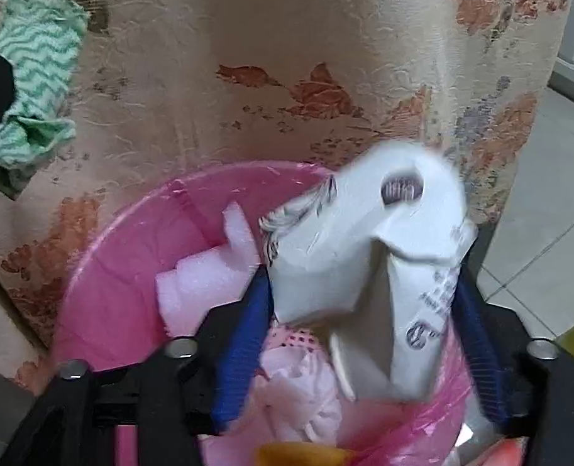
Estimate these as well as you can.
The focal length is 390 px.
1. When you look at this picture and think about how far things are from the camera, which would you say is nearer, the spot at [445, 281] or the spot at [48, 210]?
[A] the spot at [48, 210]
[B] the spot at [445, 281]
B
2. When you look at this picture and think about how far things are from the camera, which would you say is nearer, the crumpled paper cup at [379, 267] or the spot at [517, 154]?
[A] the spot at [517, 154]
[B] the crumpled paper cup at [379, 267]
B
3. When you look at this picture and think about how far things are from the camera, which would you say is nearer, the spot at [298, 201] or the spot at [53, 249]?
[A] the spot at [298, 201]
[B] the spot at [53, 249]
A
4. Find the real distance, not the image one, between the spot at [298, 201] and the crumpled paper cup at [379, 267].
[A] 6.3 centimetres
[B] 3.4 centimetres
B
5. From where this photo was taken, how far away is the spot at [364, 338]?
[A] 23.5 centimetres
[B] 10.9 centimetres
B
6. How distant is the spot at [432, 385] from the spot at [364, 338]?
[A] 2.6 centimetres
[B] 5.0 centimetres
A
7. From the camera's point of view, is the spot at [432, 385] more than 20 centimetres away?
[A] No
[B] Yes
A
